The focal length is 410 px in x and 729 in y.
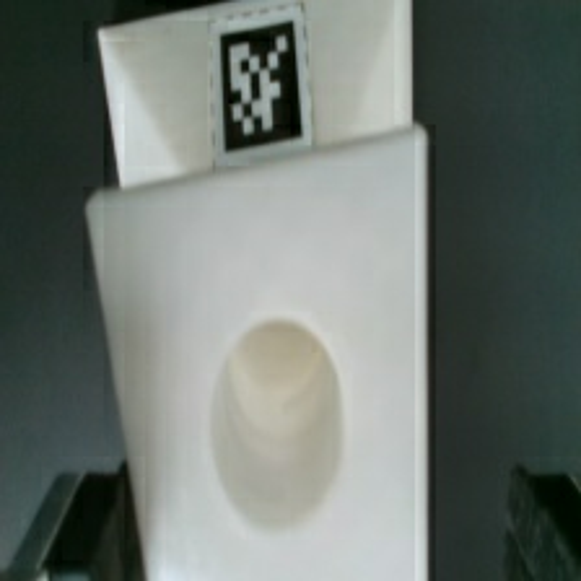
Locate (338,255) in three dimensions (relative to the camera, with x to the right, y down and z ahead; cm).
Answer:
(0.7, -0.3, 6.9)

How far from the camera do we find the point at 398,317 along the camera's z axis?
0.071 metres

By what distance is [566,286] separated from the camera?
0.147 m

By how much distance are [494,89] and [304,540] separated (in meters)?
0.103

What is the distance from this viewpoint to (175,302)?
0.070 metres

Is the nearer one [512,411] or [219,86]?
[219,86]

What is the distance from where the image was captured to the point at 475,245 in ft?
0.466

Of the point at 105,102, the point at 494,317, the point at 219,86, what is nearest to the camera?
the point at 219,86

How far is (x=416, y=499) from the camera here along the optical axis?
0.078 metres

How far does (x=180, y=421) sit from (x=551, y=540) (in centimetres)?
6.8

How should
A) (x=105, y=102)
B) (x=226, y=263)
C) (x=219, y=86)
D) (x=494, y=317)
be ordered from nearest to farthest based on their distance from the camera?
1. (x=226, y=263)
2. (x=219, y=86)
3. (x=105, y=102)
4. (x=494, y=317)

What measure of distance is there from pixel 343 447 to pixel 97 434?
0.353ft

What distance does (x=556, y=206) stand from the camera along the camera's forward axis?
14.1cm

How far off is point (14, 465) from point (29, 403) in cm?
1.7

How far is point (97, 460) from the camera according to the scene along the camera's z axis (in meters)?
0.150

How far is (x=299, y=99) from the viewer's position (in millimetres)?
104

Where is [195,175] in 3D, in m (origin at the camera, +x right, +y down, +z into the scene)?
(-0.016, -0.010, 0.067)

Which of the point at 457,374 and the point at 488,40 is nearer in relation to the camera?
the point at 488,40

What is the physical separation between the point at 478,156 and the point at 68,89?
0.426ft

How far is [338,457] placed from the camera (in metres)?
0.079

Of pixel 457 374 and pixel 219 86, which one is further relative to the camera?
pixel 457 374

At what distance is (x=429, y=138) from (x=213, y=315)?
9.1 cm

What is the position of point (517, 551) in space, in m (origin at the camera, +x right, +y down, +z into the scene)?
(0.044, 0.029, 0.081)
